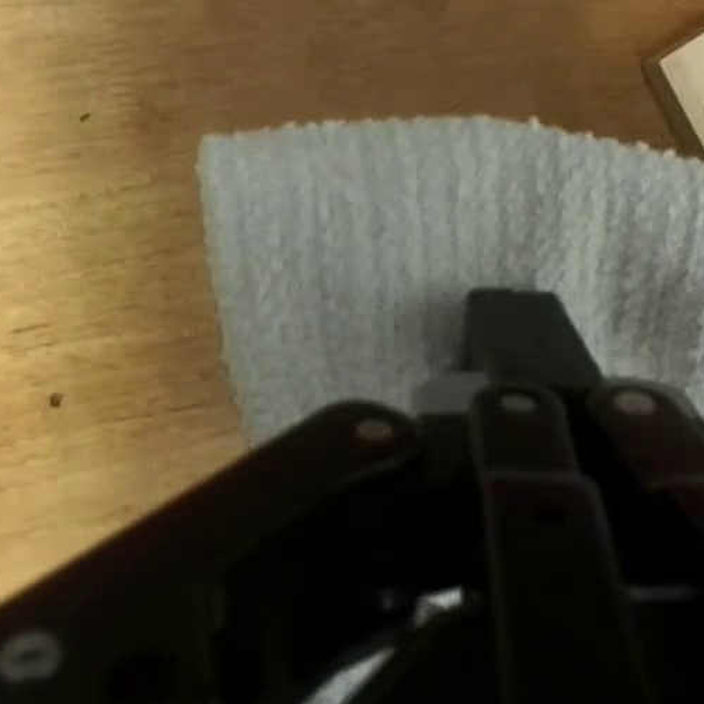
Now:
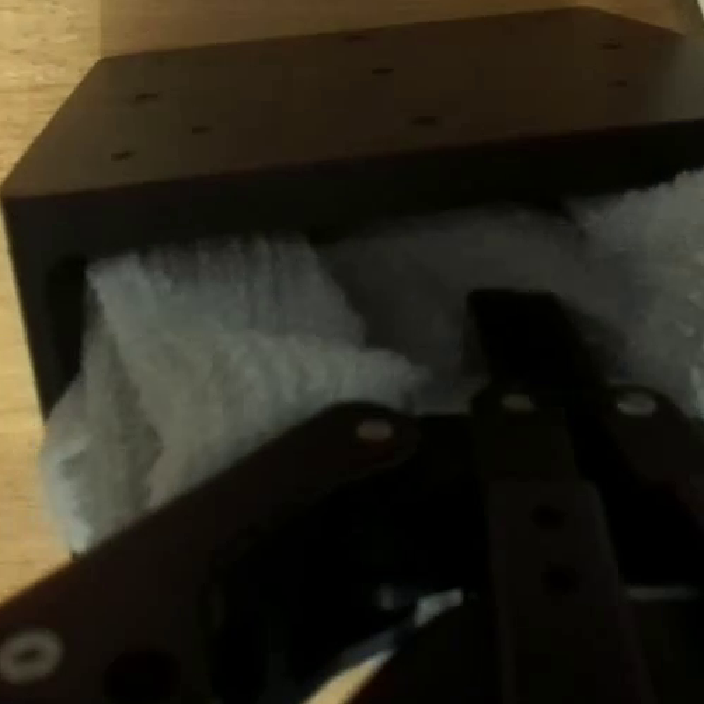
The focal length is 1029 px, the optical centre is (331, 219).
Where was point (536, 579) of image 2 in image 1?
on the gripper
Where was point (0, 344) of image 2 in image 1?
hidden
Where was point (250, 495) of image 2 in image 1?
on the gripper
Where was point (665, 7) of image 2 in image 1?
out of view
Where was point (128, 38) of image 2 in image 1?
hidden
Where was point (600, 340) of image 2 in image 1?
moved
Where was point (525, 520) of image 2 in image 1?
on the gripper
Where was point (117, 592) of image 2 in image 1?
on the gripper
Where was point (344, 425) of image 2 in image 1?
on the gripper
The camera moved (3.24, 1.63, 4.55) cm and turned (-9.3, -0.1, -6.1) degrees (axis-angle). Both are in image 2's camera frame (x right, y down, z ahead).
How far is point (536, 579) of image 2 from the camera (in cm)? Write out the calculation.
Match in image 1: it moves with the camera, so can't triangulate
Estimated depth ≈ 8.8 cm
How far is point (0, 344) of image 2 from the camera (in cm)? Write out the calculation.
Match in image 1: hidden, so can't triangulate
Estimated depth ≈ 29.8 cm
